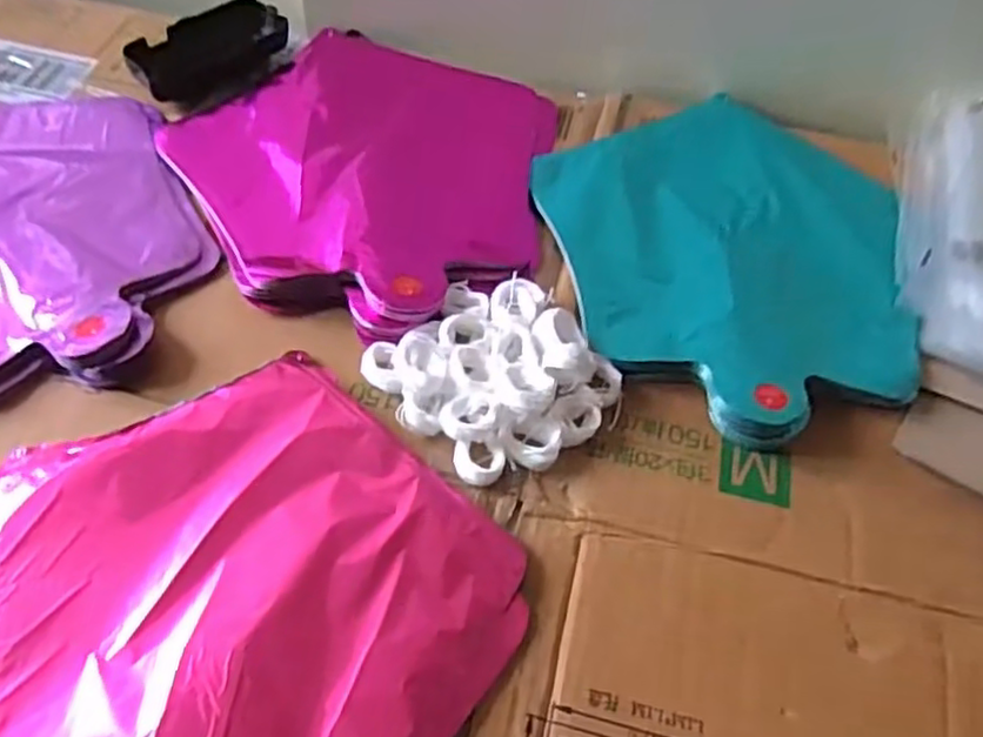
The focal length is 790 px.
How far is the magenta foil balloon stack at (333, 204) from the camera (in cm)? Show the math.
Endpoints: (155, 144), (556, 144)
Real size: about 24.7 cm
Size in the image = 556 - 155 = 401 px
Depth = focal length * real size / size in the image = 790 * 24.7 / 401 = 48.7 cm
